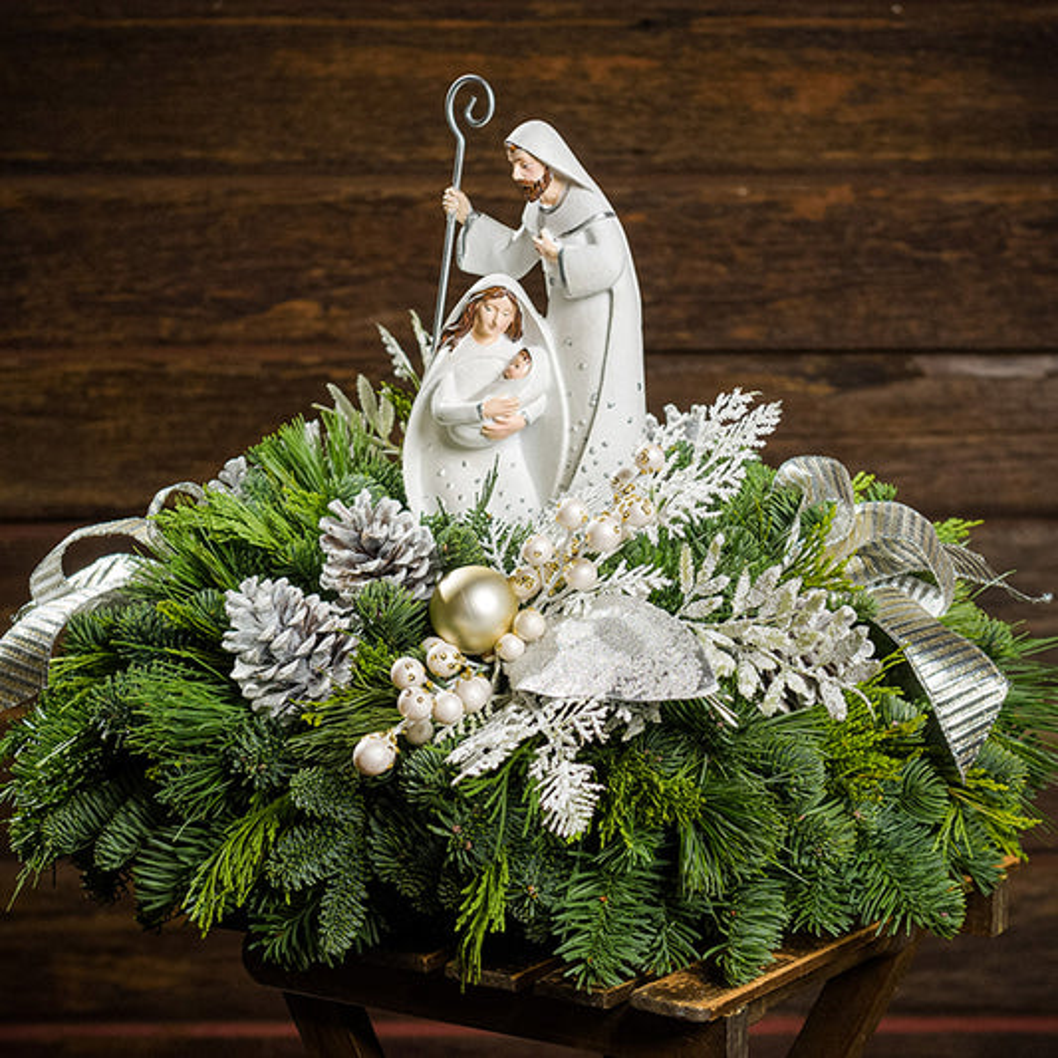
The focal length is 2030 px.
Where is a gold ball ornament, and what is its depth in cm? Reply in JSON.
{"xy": [473, 608], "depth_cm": 108.9}
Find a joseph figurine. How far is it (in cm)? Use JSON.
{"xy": [574, 292], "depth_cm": 124.6}
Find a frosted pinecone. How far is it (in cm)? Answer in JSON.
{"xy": [286, 644], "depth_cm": 109.6}
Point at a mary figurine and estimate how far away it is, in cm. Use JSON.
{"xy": [489, 409], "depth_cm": 121.5}
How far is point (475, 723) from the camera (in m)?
1.08
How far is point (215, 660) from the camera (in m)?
1.15
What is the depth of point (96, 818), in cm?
117.0
